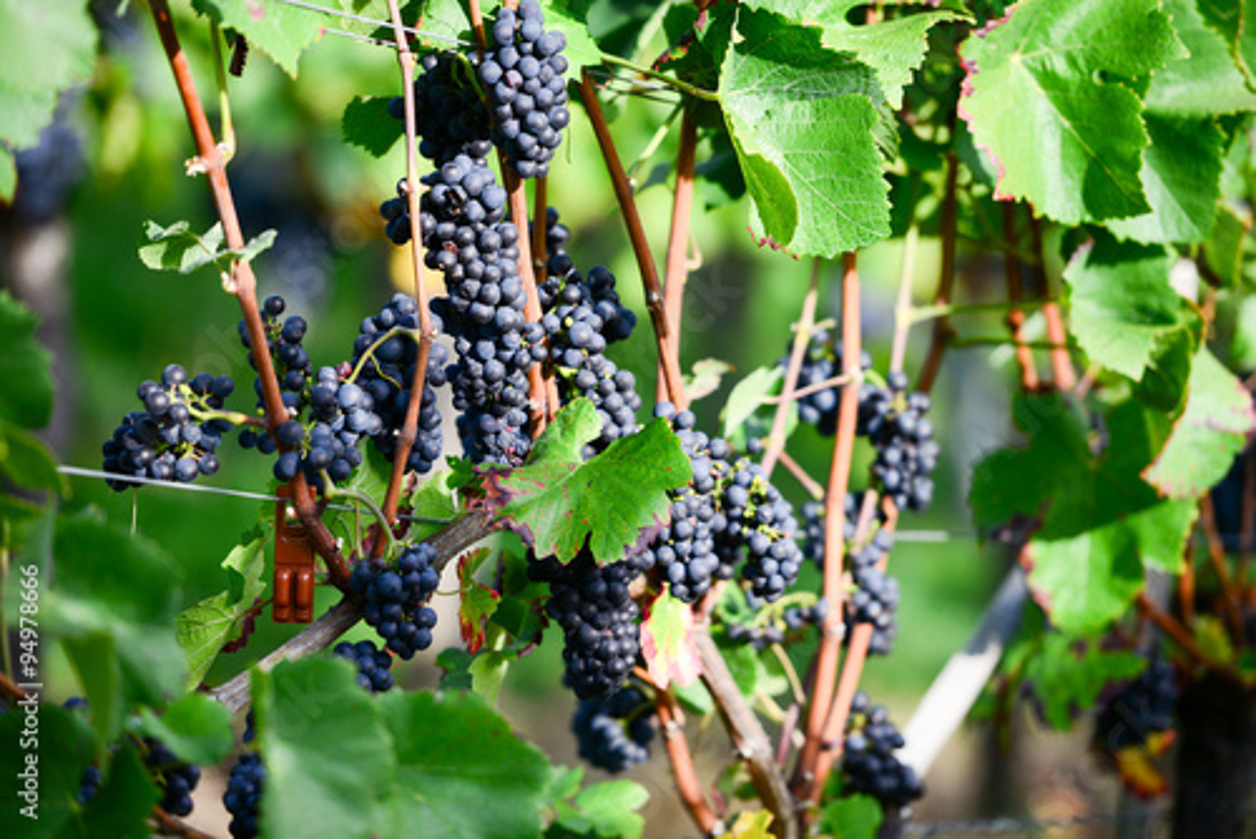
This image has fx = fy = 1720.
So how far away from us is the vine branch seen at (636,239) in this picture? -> Around 0.95 meters.
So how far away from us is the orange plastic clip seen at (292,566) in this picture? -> Around 0.88 meters.
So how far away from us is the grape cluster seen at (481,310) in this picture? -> Around 0.87 meters.
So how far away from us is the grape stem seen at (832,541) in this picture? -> Around 1.10 meters.
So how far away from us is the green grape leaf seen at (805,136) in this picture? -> Around 0.94 meters.
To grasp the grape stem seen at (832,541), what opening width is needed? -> Probably around 0.01 meters.
